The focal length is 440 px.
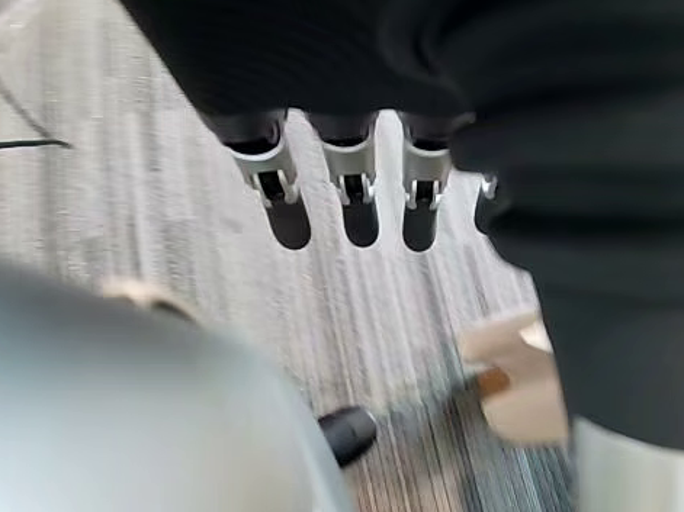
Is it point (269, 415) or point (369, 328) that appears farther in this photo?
point (369, 328)

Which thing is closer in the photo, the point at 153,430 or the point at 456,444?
the point at 153,430

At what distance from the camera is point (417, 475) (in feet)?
1.78

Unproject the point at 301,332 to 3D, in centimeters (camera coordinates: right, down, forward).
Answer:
(-5.5, 10.7, 61.1)

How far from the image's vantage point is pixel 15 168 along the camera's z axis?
0.70 meters

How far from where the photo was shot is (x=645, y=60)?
0.05 metres

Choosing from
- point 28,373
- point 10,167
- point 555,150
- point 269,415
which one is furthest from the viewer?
point 10,167

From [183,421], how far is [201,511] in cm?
2.5

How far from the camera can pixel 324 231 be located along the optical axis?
657mm

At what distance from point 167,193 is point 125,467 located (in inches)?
24.13

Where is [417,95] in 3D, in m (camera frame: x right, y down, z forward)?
(0.014, -0.030, 0.084)

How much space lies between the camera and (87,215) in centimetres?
67.1

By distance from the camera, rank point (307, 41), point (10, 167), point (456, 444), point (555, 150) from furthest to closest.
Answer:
point (10, 167)
point (456, 444)
point (307, 41)
point (555, 150)

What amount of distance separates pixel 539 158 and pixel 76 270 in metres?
0.70

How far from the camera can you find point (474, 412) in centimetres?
56.1

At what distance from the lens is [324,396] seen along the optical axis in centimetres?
58.0

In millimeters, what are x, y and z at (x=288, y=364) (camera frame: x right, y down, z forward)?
(-71, 147, 592)

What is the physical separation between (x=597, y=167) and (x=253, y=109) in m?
0.07

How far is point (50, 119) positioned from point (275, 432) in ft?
2.44

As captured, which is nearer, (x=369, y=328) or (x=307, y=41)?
(x=307, y=41)

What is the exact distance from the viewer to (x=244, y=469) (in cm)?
14.0

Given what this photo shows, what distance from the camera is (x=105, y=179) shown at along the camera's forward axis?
2.260 ft

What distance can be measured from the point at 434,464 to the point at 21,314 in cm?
53.1
